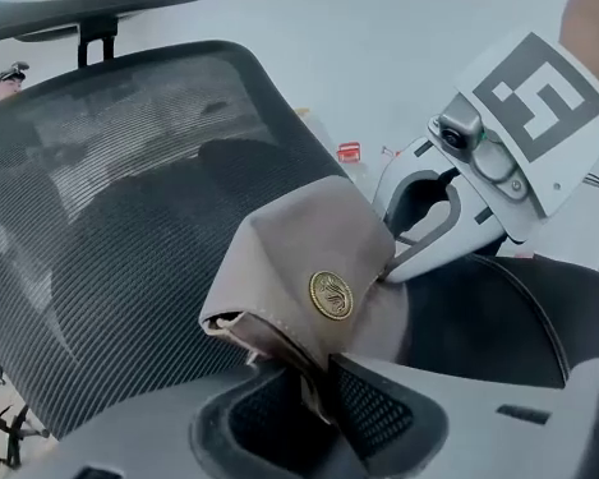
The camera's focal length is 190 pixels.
Let me check the distance from the bag at (309, 239) to the round brass emblem at (331, 294). No need to be exact. Answer in a sentence. Between the bag at (309, 239) and the round brass emblem at (331, 294), the distance is 39 millimeters.
how far away is the bag at (309, 239) from the camera in this shot
No need to be exact. Answer in a sentence. Along the camera's viewing axis, the bag at (309, 239) is 129 millimeters out.
the depth at the round brass emblem at (331, 294)? No need to be exact. Answer in a sentence. Looking through the camera, the round brass emblem at (331, 294) is about 121 millimeters away.
Please identify which of the spot at pixel (201, 185) and the spot at pixel (478, 194) is nearest the camera. Answer in a sentence. Of the spot at pixel (478, 194) and the spot at pixel (201, 185), the one nearer the lens is the spot at pixel (478, 194).
What's the z-distance of the spot at pixel (411, 212) from the camera? No need to be exact. Answer in a sentence. From where the picture was taken, the spot at pixel (411, 212) is about 161 millimeters away.
which one closer to camera, the spot at pixel (450, 216) or the spot at pixel (381, 230)? Answer in a sentence. Measured from the camera, the closer of the spot at pixel (450, 216) and the spot at pixel (381, 230) is the spot at pixel (450, 216).
Please report the distance between the lens and the spot at pixel (485, 276). No need to be exact. Answer in a sentence. The distance from the camera to the spot at pixel (485, 276) is 213 millimeters.
So how far away from us is the spot at pixel (443, 160) in this picture? No need to be exact. Answer in a sentence. In camera coordinates, the spot at pixel (443, 160) has a depth of 112 millimeters.
